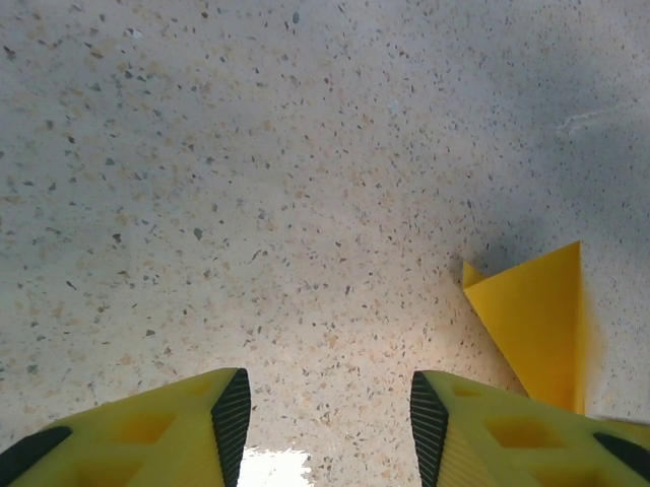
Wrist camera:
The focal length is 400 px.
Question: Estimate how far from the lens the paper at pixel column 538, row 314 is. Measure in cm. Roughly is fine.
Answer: 22 centimetres.

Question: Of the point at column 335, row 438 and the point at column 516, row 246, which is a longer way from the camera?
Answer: My answer is the point at column 516, row 246.

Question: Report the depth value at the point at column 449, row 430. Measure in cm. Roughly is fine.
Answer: 7 centimetres from the camera.

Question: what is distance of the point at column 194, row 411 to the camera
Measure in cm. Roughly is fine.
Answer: 7 centimetres.

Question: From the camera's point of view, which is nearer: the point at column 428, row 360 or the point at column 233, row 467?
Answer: The nearer one is the point at column 233, row 467.

